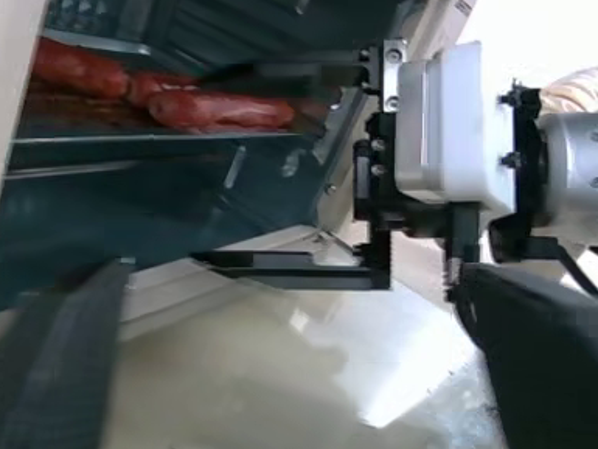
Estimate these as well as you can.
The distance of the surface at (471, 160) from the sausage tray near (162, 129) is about 15.1 centimeters.
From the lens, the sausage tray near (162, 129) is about 29.3 centimeters away.
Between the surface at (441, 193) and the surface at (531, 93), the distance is 6.8 centimeters.
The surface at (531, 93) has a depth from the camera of 25.3 centimeters.
